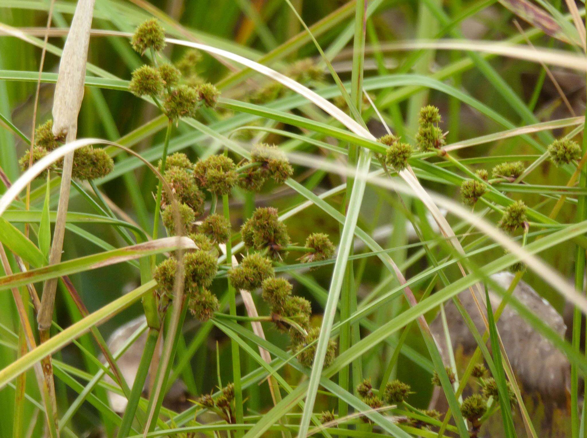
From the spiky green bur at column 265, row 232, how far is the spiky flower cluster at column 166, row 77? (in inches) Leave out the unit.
2.1
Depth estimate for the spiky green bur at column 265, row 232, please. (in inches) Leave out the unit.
9.7
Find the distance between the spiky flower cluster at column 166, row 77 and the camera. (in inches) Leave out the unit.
9.8
